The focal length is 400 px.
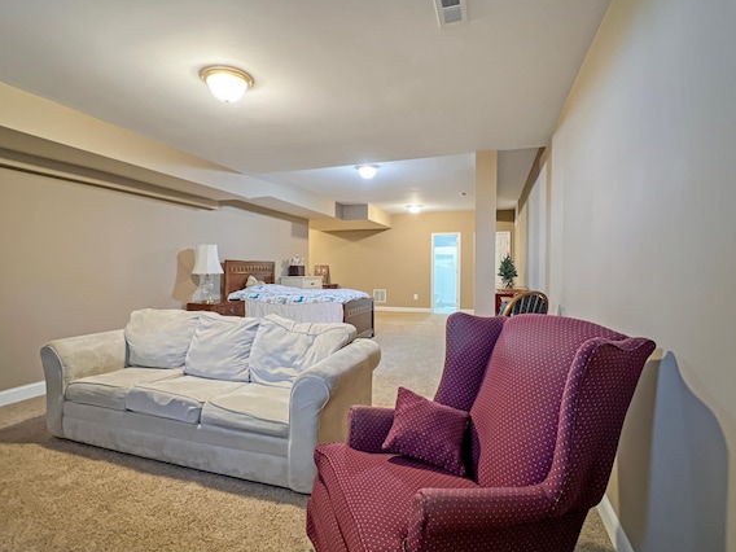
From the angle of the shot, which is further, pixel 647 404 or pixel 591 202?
pixel 591 202

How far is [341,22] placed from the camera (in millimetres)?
2068

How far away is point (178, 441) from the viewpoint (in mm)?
2214

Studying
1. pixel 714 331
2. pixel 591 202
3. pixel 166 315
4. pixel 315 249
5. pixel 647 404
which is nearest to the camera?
pixel 714 331

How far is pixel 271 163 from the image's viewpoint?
4598 millimetres

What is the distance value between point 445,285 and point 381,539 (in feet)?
30.9

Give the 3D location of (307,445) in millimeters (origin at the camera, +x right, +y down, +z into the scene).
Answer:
(-305, 847, 1947)

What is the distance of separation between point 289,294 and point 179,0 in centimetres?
425

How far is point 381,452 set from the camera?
1601 mm

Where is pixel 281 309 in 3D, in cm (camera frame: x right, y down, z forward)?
(-124, 48, 556)

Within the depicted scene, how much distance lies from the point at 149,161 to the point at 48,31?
75.3 inches

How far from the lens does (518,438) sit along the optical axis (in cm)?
129

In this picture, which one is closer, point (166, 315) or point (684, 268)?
point (684, 268)

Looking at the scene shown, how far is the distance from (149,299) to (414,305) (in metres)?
6.73

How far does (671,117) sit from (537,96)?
185cm

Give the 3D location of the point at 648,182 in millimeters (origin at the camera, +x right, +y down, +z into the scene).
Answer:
(1000, -334, 1464)

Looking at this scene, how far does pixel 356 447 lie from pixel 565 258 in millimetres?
2066

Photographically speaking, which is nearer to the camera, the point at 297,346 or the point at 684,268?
the point at 684,268

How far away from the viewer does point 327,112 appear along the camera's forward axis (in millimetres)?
3173

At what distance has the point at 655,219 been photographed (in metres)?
1.41

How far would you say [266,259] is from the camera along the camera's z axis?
7.26m

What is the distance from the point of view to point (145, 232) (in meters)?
4.68

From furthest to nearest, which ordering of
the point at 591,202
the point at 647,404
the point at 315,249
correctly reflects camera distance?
1. the point at 315,249
2. the point at 591,202
3. the point at 647,404
